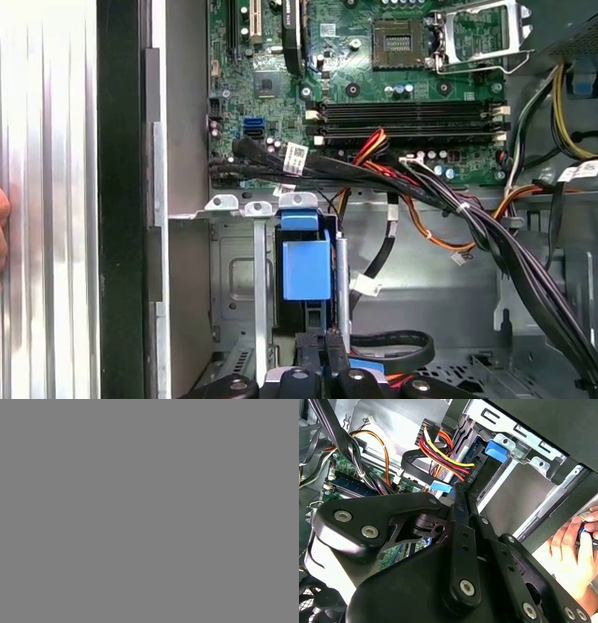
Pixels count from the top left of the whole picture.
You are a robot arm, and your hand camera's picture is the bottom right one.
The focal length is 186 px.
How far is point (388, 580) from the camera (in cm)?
6.1
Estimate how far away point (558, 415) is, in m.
0.114
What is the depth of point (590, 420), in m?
0.115
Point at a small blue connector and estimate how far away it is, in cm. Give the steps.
Location: (441, 486)
Edge pixels: (431, 485), (451, 488)
Size in the image = sqrt((451 - 431)^2 + (488 - 485)^2) = 20 px
True size: about 1.7 cm
Distance from the camera = focal length * true size / size in the image = 186 * 1.7 / 20 = 15.8 cm
